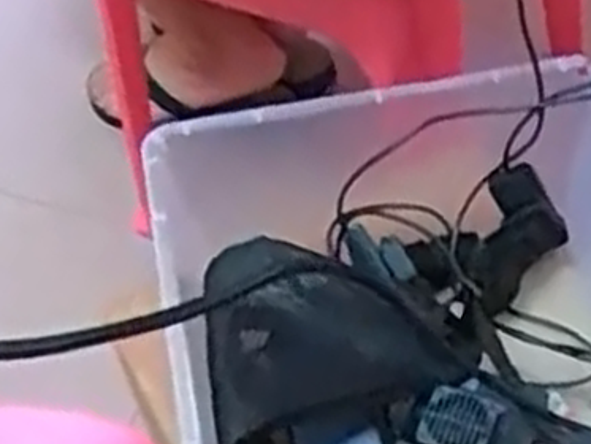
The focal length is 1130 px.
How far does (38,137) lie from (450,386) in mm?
994

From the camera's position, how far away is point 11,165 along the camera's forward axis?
1.531 meters

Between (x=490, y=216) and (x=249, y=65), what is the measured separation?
410 millimetres

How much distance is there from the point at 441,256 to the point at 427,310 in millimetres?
70

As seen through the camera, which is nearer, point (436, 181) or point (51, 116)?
point (436, 181)

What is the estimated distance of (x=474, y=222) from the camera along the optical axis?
2.581 ft

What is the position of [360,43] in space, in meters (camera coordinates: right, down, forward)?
(0.051, -0.139, 0.889)

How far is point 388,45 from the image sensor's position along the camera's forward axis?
891mm

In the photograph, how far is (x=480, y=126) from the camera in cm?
76.1

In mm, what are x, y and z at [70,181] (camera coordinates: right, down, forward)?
(-291, -52, 1515)

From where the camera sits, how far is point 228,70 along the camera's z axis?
111.9cm

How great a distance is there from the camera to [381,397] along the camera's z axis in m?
0.677

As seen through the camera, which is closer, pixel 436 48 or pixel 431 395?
pixel 431 395

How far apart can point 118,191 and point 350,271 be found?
0.829 m

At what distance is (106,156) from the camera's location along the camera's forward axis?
1.518 m

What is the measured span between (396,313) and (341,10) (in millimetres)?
277

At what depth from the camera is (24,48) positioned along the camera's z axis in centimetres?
157.8

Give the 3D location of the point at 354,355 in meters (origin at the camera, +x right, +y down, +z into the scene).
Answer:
(0.036, 0.081, 0.685)

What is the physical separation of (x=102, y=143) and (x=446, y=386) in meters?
0.944

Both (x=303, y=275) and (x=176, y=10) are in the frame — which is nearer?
(x=303, y=275)

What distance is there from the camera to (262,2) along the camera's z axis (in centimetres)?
88.1

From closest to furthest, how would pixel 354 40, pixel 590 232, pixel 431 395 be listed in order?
pixel 431 395, pixel 590 232, pixel 354 40

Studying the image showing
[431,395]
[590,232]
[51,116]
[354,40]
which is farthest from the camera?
[51,116]
